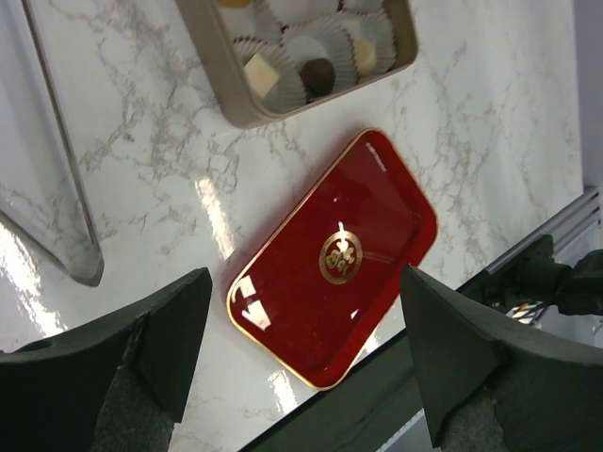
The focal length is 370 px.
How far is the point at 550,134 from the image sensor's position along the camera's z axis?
601 mm

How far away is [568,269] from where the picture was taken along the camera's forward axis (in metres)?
0.520

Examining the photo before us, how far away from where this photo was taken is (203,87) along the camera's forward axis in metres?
0.295

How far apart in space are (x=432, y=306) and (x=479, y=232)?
0.459 metres

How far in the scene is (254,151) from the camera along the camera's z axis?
1.066ft

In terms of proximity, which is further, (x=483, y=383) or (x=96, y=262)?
(x=96, y=262)

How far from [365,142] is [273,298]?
18.3cm

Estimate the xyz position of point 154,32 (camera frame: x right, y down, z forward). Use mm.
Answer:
(-113, -145, 272)

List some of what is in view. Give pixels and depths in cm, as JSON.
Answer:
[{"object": "pleated paper cup", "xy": [311, 43], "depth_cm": 32.0}]

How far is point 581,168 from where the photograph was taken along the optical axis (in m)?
0.675

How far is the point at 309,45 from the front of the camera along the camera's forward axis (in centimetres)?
32.0

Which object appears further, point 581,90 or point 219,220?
point 581,90

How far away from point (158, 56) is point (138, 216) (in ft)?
0.397

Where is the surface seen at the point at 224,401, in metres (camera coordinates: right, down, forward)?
(-0.075, 0.159, 0.335)

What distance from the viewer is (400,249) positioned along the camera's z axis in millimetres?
434

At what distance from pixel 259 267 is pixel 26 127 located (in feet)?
0.652

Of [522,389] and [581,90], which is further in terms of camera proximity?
[581,90]

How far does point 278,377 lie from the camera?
364 mm
